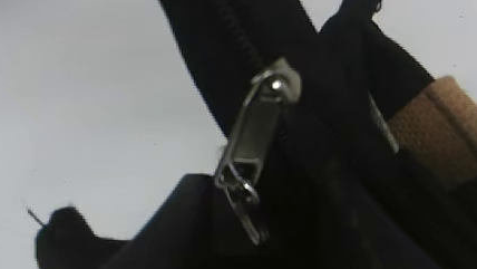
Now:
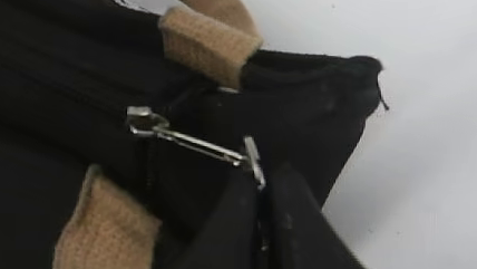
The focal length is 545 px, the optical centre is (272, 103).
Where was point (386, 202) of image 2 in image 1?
out of view
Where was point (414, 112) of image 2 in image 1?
out of view
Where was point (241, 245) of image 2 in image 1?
on the gripper
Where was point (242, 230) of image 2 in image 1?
on the gripper
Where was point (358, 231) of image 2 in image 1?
out of view
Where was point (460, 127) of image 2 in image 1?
out of view
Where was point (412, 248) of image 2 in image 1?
out of view
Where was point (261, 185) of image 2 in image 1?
on the gripper
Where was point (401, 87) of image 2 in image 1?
out of view
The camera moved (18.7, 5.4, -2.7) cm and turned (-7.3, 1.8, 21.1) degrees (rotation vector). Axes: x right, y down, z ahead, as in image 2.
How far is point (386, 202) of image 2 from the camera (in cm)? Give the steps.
Same point in image 1: out of view, so can't triangulate
Estimated depth ≈ 30.0 cm
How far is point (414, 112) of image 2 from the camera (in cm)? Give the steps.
Same point in image 1: out of view, so can't triangulate
Estimated depth ≈ 31.2 cm
